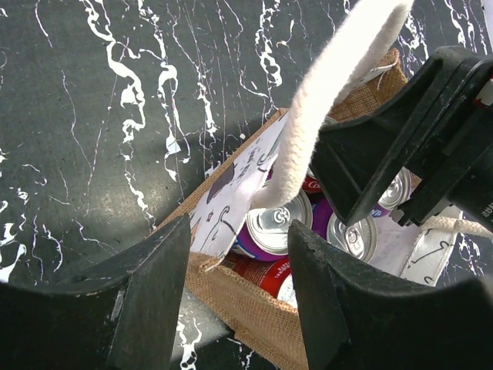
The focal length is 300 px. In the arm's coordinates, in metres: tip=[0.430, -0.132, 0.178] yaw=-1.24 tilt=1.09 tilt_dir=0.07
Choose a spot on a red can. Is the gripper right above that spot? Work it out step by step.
Red can: pixel (273, 277)
Going straight down, the gripper lands at: (234, 225)
Gap right in the picture ≈ 0.054 m
Gap up in the picture ≈ -0.034 m
Picture right, in the arm's axes = (cos(yaw), sin(yaw)) = (cos(-1.24), sin(-1.24)) = (0.325, -0.946)
Picture up, in the arm's axes = (-sin(yaw), cos(yaw)) = (0.946, 0.325)
Move = gap right × picture right + gap up × picture up = 0.054 × (0.325, -0.946) + (-0.034) × (0.946, 0.325) = (-0.015, -0.062) m
Goal = tip + move = (0.430, -0.132) + (-0.015, -0.062) = (0.415, -0.194) m
Length of the move = √((-0.015)² + (-0.062)²) = 0.064 m
Lined up (within 0.02 m)? 0.064 ≥ 0.02, so no
